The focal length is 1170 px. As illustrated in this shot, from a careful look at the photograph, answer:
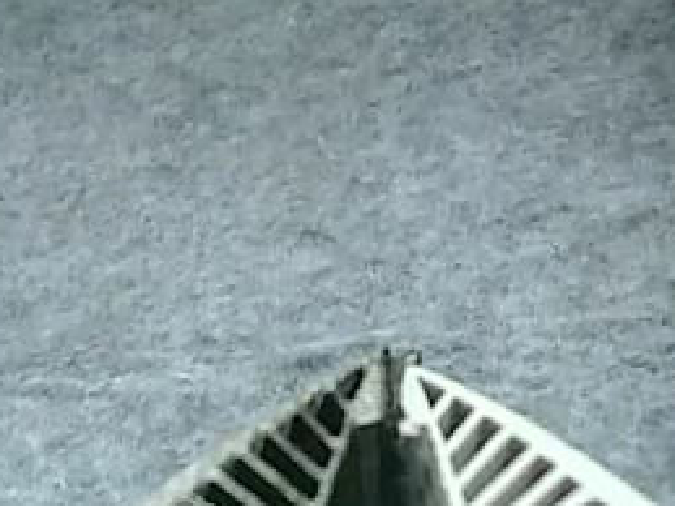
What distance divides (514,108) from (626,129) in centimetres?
2.8

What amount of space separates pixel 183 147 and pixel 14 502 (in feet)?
0.309

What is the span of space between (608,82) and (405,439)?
0.176 metres

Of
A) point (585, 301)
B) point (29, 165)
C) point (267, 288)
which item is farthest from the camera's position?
point (29, 165)

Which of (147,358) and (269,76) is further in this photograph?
(269,76)

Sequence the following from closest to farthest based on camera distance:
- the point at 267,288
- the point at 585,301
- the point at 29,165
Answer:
the point at 585,301, the point at 267,288, the point at 29,165

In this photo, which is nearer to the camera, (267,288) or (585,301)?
(585,301)

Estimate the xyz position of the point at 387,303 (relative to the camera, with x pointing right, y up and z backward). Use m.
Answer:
(0.011, -0.011, -0.253)

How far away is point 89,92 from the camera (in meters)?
0.316

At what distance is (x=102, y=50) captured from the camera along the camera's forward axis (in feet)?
1.065

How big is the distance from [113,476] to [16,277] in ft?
0.203

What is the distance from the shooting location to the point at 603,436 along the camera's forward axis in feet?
0.730

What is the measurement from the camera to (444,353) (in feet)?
0.793

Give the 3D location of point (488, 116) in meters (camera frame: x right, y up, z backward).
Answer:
(0.036, 0.033, -0.278)

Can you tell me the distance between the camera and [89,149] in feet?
0.993

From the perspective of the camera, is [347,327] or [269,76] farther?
[269,76]

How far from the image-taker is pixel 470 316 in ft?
0.807

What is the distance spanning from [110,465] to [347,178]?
8.3 cm

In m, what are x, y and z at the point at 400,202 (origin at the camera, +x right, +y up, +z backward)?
(0.014, 0.012, -0.269)

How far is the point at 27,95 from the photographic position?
320mm

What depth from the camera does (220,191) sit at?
0.931 feet

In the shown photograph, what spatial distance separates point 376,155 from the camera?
0.279 m
